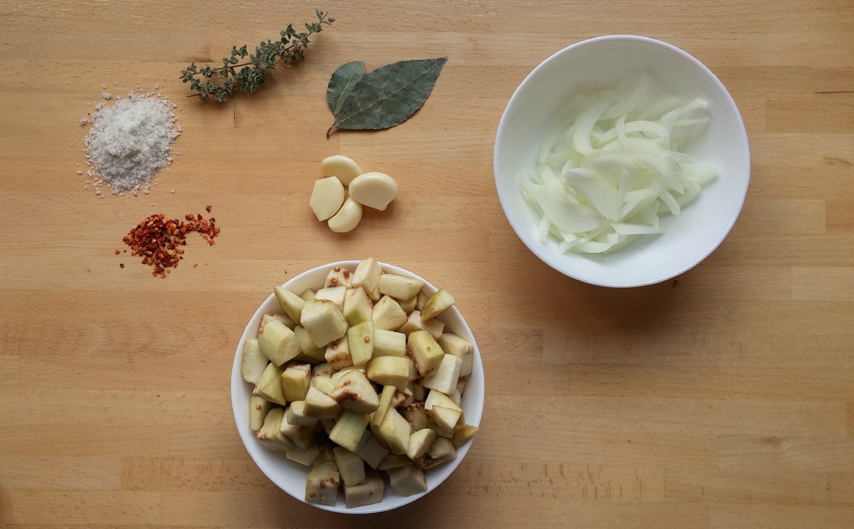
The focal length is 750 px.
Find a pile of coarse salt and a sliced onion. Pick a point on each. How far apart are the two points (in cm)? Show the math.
Pile of coarse salt: at (131, 141), depth: about 48.9 cm
Sliced onion: at (613, 170), depth: about 45.8 cm
Gap across the image: about 30.7 cm
Depth gap = 48.9 - 45.8 = 3.1 cm
Straight-line distance = sqrt(gap across the image^2 + depth gap^2) = sqrt(30.7^2 + 3.1^2) = 30.9 cm
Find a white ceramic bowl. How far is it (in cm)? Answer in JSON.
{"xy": [705, 150], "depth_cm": 47.2}
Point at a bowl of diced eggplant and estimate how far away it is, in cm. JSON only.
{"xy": [358, 386], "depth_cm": 39.8}
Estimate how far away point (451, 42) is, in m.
0.500
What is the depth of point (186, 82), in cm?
50.1
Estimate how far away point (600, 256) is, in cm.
47.7
